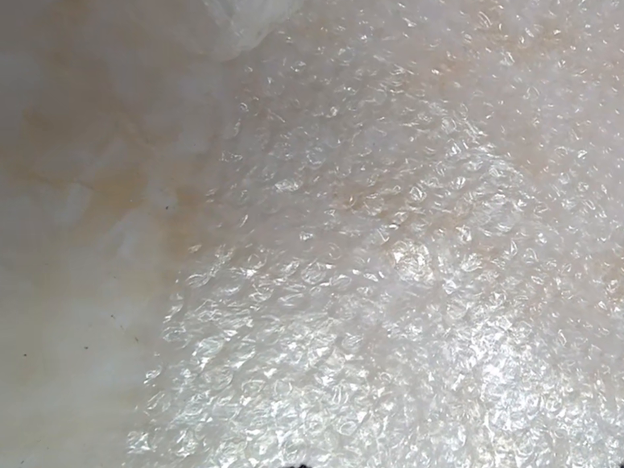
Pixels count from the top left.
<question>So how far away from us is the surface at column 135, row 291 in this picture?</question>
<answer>The surface at column 135, row 291 sits about 19.2 cm away.</answer>
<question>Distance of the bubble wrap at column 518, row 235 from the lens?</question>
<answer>Somewhere near 21.6 cm.</answer>
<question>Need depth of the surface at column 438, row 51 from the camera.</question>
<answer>Maybe 20.8 cm.</answer>
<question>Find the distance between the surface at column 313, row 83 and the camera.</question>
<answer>I'd say 19.9 cm.</answer>
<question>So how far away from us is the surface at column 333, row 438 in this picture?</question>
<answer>Somewhere near 20.4 cm.</answer>
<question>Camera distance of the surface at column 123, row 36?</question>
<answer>18.9 cm from the camera.</answer>
